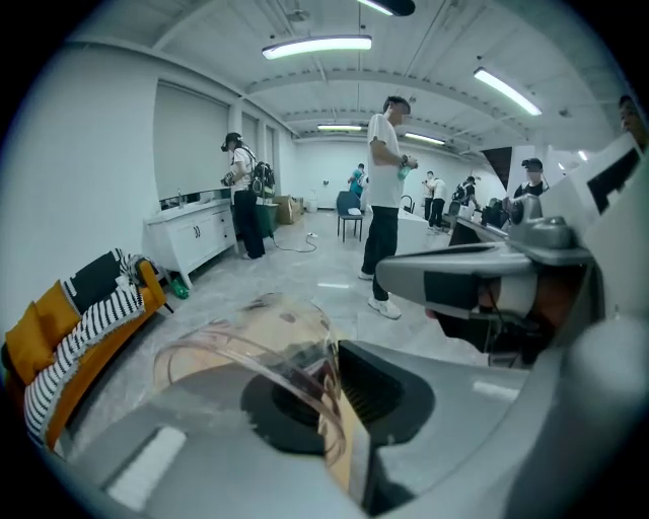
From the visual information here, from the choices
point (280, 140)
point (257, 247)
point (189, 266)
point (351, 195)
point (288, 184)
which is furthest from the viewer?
point (288, 184)

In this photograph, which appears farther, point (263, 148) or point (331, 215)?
point (331, 215)

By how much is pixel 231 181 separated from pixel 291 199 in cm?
195.7

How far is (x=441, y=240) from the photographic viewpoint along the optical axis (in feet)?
9.021

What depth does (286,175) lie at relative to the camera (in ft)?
12.630

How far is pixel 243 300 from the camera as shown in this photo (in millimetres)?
1151

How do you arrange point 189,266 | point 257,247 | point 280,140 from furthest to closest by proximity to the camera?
point 280,140
point 257,247
point 189,266

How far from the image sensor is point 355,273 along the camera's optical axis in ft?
5.195

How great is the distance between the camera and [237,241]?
7.603 feet

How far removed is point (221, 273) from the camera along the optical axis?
1488mm

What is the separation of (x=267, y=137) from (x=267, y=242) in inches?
111.84

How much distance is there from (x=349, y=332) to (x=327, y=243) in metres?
1.530

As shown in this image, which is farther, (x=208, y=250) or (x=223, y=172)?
(x=223, y=172)

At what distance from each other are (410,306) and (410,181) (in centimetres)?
430.8

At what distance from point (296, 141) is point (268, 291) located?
469.8cm

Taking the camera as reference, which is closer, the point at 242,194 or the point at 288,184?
the point at 242,194

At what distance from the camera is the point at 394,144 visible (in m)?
0.808

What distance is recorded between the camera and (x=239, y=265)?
165.1 cm

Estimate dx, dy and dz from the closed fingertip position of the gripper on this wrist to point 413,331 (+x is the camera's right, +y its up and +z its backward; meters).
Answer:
(0.576, -0.423, -0.812)

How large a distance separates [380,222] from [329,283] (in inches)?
28.18

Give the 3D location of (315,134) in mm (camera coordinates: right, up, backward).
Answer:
(-376, 3894, -3790)

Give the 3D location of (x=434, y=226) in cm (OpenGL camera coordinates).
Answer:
(283.5, 98.0, -354.5)

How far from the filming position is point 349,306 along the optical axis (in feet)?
3.785

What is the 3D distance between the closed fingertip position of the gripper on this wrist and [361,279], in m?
1.413

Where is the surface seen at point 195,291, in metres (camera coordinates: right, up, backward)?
(-1.285, -0.274, -1.187)

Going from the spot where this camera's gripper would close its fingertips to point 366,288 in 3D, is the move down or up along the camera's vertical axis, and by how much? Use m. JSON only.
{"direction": "down", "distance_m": 0.178}

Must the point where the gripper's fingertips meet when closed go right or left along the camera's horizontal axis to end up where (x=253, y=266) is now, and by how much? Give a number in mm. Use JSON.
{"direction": "left", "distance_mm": 873}
